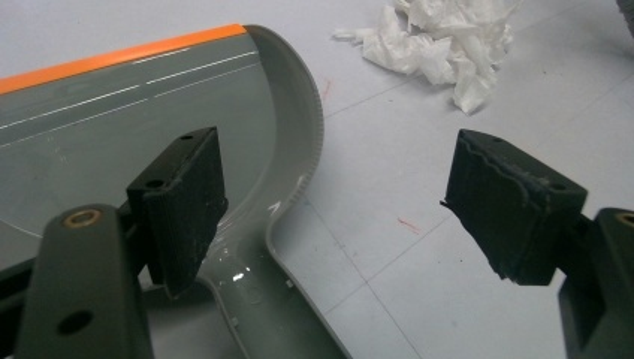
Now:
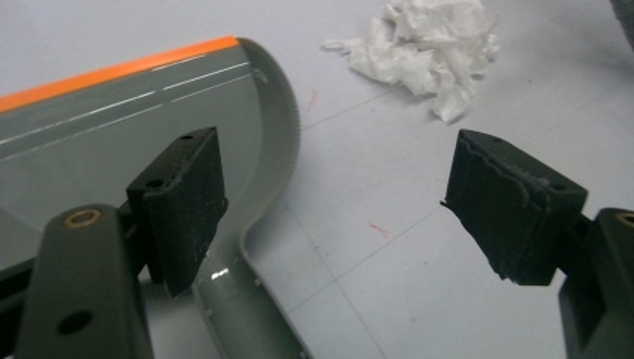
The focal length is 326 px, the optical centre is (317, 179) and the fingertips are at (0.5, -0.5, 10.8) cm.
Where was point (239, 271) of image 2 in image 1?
[266, 272]
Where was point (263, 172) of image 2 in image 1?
[280, 166]
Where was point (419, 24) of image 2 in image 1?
[435, 11]
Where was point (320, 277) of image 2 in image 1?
[349, 279]
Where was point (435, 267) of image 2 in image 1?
[471, 264]
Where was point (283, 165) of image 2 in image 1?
[302, 158]
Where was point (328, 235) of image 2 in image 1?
[354, 233]
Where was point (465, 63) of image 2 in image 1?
[484, 51]
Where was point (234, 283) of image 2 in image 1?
[259, 286]
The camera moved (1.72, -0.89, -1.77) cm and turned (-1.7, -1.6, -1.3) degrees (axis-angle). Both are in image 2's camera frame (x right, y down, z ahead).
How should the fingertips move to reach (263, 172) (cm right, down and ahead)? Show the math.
Match in image 1: (280, 166)
Lens distortion: small
With the camera's turn undone = (280, 166) rotated by (1.7, 1.6, 1.3) degrees = (290, 156)
Shift in x = 290 - 263 = 27 px
Pixels from centre = 290 - 317 = -27 px
Depth = (focal length * move right - pixels from centre * move ahead) / shift = (326 * 1.72 - (-27) * (-1.77)) / 27 = (560.72 - 47.79) / 27 = 512.93 / 27 = 19.0 cm
Right of the camera = (x - centre x) * depth / focal length = (263 - 317) * 19.0 / 326 = -3.1 cm
Down from the camera = (y - centre y) * depth / focal length = (172 - 179) * 19.0 / 326 = -0.4 cm
From the fingertips = (right, down, depth) - fingertips = (-3.1, -0.4, 19.0) - (0.5, -0.5, 10.8) = (-3.6, 0.1, 8.2) cm
Between the fingers? no
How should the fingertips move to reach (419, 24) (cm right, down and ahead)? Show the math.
Match in image 1: (435, 11)
Lens distortion: small
With the camera's turn undone = (435, 11) rotated by (1.7, 1.6, 1.3) degrees = (451, 0)
Shift in x = 451 - 419 = 32 px
Pixels from centre = 451 - 317 = 134 px
Depth = (focal length * move right - pixels from centre * move ahead) / shift = (326 * 1.72 - 134 * (-1.77)) / 32 = (560.72 - (-237.18)) / 32 = 797.9 / 32 = 24.9 cm
Right of the camera ≈ 7.9 cm
Down from the camera ≈ -12.0 cm
From the fingertips = (right, down, depth) - fingertips = (7.9, -12.0, 24.9) - (0.5, -0.5, 10.8) = (7.4, -11.5, 14.1) cm
Between the fingers? no
